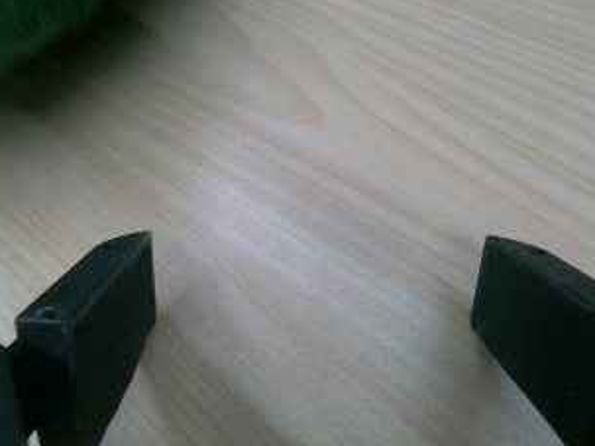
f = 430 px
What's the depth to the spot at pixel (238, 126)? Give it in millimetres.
133
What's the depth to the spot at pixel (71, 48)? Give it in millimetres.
148
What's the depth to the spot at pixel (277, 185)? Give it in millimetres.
123
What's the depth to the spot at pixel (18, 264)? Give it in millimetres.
106
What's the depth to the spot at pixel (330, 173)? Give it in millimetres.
126
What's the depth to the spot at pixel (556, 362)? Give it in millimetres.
70
